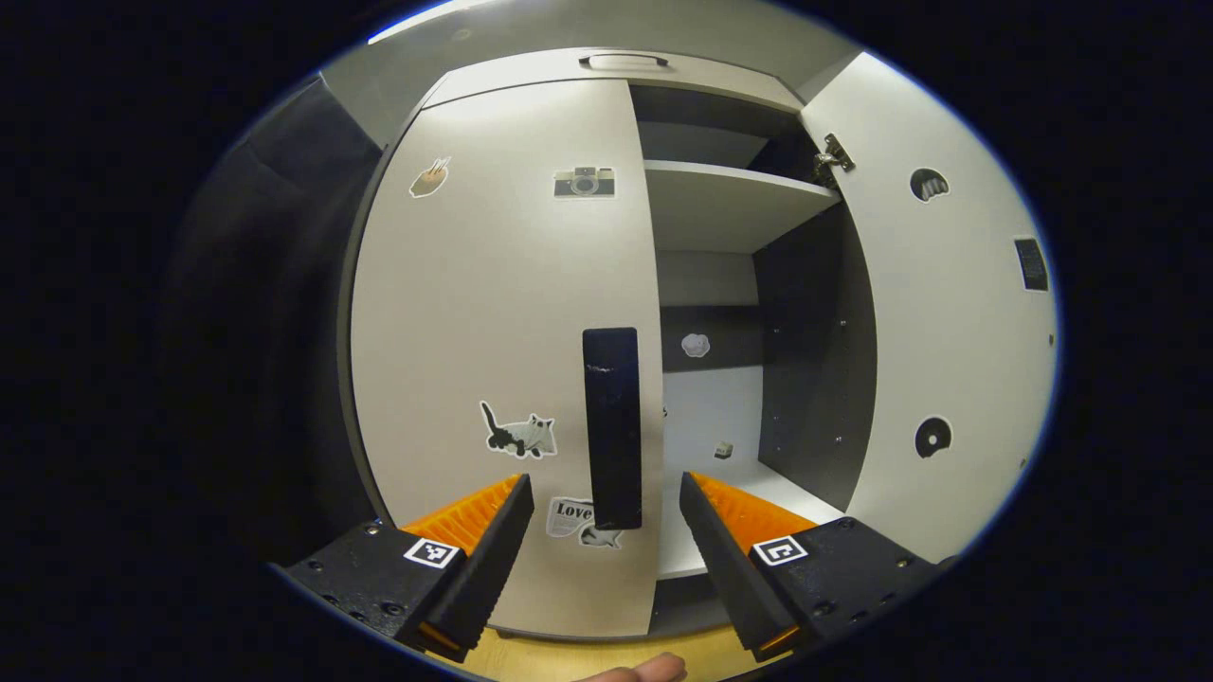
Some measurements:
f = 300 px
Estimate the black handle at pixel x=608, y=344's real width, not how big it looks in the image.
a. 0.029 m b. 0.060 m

a. 0.029 m

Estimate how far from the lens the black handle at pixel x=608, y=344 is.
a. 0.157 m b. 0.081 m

a. 0.157 m

